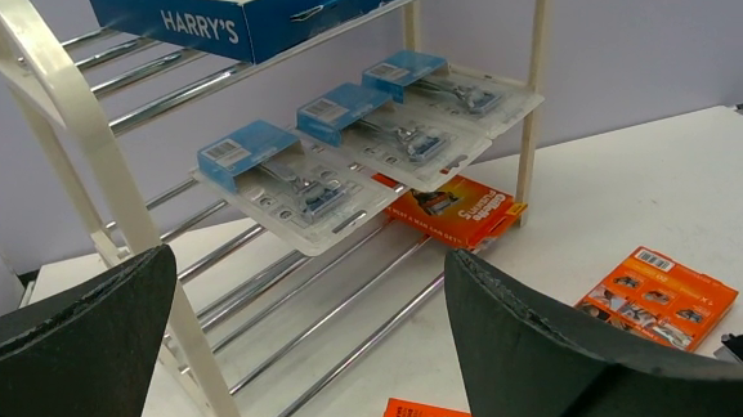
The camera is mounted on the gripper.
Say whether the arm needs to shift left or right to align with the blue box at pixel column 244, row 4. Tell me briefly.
I'm going with left.
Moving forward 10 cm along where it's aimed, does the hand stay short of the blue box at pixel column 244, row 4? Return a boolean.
True
